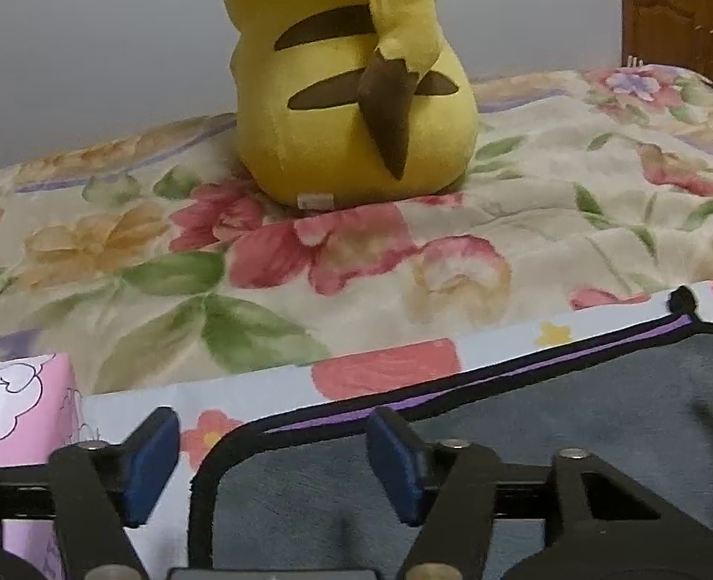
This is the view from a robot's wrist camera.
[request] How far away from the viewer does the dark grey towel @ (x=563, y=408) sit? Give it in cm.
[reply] It's about 23.3 cm away.
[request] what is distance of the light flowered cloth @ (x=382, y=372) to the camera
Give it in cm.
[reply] 26.8 cm.
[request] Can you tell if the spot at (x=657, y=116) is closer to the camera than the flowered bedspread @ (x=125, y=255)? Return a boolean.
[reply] false
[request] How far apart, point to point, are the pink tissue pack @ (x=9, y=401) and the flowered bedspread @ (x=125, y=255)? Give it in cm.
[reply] The distance is about 27.8 cm.
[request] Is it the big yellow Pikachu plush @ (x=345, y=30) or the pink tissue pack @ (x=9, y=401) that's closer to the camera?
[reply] The pink tissue pack is the nearer one.
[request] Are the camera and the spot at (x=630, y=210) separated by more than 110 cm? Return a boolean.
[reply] false
